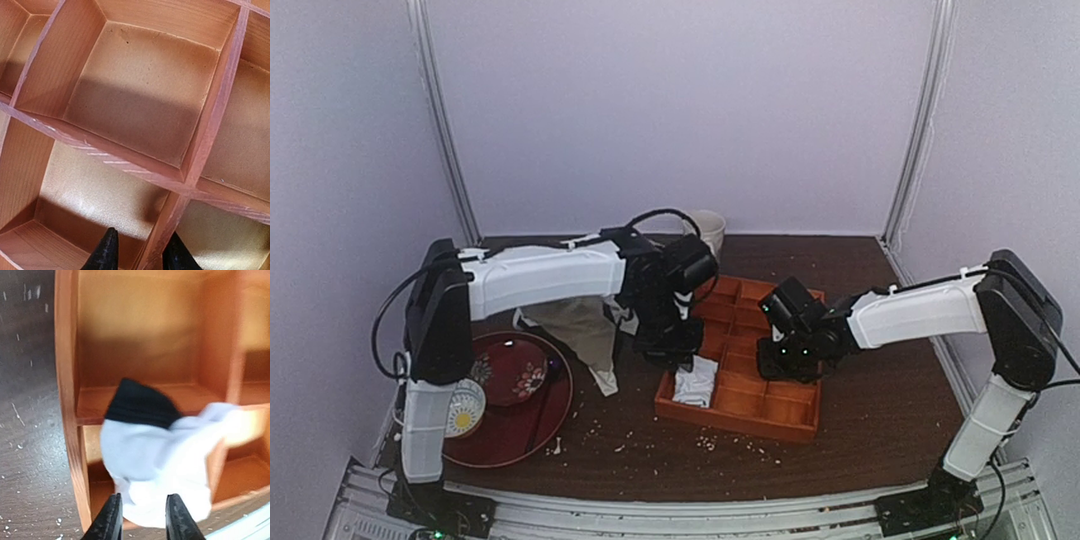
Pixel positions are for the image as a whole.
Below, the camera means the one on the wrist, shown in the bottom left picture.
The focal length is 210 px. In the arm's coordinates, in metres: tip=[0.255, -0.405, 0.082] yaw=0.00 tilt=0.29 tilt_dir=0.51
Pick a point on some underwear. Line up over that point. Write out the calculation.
Underwear: pixel (161, 470)
Going straight down, the gripper lands at: (141, 496)
Offset right in the picture: about 0.008 m
Offset up in the picture: about 0.018 m
Picture right, in the arm's axes = (cos(yaw), sin(yaw)) = (cos(0.00), sin(0.00)) = (1.000, 0.000)
Picture up, in the arm's axes = (-sin(yaw), cos(yaw)) = (0.000, 1.000)
Move = offset right * picture right + offset up * picture up = 0.008 * (1.000, 0.000) + 0.018 * (0.000, 1.000) = (0.008, 0.018) m
Target = tip + move = (0.255, -0.405) + (0.008, 0.018) = (0.263, -0.387) m
Distance to move = sqrt(0.008^2 + 0.018^2) = 0.01970 m
Lined up already (within 0.02 m)? 0.01970 < 0.02, so yes
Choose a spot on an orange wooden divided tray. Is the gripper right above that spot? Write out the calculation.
Orange wooden divided tray: pixel (66, 361)
Going straight down, the gripper lands at: (141, 496)
Offset right in the picture: about -0.028 m
Offset up in the picture: about 0.065 m
Picture right, in the arm's axes = (cos(yaw), sin(yaw)) = (cos(0.00), sin(0.00)) = (1.000, 0.000)
Picture up, in the arm's axes = (-sin(yaw), cos(yaw)) = (0.000, 1.000)
Move = offset right * picture right + offset up * picture up = -0.028 * (1.000, 0.000) + 0.065 * (0.000, 1.000) = (-0.028, 0.065) m
Target = tip + move = (0.255, -0.405) + (-0.028, 0.065) = (0.227, -0.340) m
Distance to move = sqrt((-0.028)^2 + 0.065^2) = 0.071 m
Lined up (within 0.02 m)? 0.071 >= 0.02, so no
